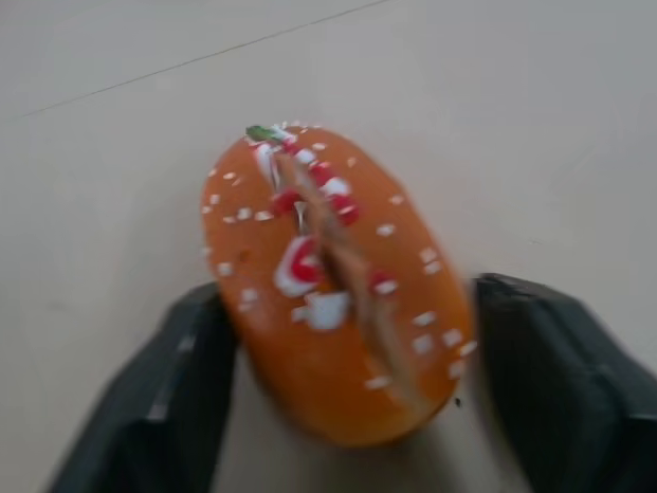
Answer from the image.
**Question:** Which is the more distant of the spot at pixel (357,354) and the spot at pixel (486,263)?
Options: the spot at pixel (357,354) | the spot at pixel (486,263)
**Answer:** the spot at pixel (486,263)

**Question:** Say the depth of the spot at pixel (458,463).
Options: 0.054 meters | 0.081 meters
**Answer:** 0.081 meters

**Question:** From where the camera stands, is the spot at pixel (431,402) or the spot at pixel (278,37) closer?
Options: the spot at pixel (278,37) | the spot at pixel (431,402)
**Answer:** the spot at pixel (431,402)

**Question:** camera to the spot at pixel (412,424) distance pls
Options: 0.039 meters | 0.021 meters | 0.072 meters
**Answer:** 0.072 meters

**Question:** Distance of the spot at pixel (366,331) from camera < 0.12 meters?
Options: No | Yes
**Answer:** Yes

